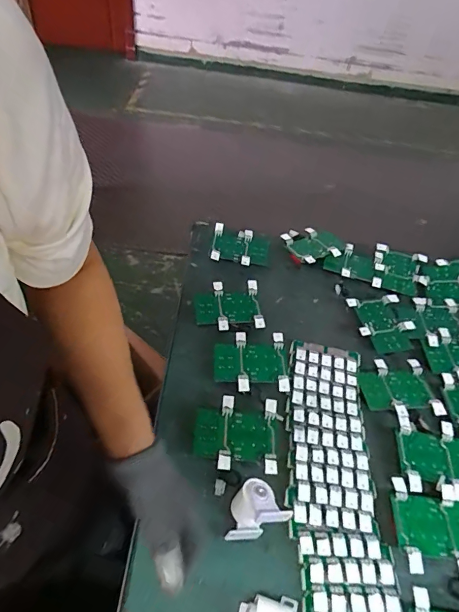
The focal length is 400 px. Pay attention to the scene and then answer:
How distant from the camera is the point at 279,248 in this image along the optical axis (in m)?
0.89

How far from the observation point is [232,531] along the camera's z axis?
515 mm

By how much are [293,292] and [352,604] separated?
0.52 metres

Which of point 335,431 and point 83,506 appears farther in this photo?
point 335,431

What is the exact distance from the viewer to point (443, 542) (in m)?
0.52

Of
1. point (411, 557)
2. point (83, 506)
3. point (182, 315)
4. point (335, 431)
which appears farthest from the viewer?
point (182, 315)

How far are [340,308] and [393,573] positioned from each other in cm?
44.5

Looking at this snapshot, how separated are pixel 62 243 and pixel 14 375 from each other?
0.305 feet

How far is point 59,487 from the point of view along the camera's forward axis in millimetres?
551

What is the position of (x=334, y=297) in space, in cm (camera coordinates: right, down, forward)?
(21.7, -1.7, 82.0)

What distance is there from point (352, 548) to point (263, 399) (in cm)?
22.9

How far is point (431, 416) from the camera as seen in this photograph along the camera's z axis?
647 mm

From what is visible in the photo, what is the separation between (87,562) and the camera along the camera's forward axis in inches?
40.90

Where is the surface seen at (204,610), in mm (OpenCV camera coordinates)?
(-29, 358, 469)

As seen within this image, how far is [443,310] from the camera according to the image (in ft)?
2.62

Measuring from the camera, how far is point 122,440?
1.253ft

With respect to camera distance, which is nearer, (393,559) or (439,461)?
(393,559)

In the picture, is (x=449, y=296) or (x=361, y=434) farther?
(x=449, y=296)

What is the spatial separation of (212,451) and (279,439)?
0.378 ft

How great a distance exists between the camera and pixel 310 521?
533 millimetres

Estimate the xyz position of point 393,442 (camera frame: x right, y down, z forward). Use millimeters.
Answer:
(261, 218, 636)

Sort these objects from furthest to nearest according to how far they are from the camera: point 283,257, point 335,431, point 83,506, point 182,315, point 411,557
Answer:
point 283,257 → point 182,315 → point 335,431 → point 83,506 → point 411,557

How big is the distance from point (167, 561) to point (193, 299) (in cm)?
48.8
